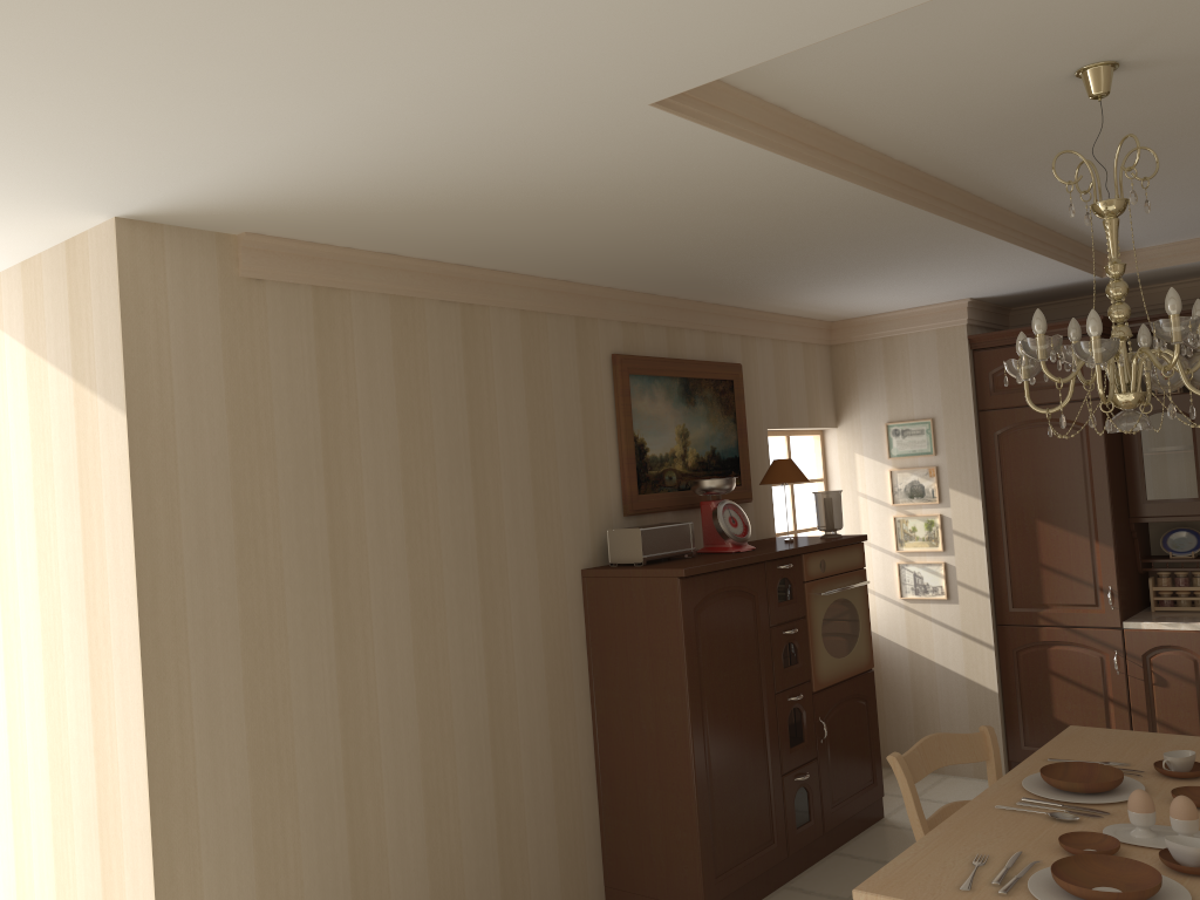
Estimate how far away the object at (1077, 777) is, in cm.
276.8
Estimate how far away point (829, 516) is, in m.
4.891
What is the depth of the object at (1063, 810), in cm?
260.9
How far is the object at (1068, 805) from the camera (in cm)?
263.3
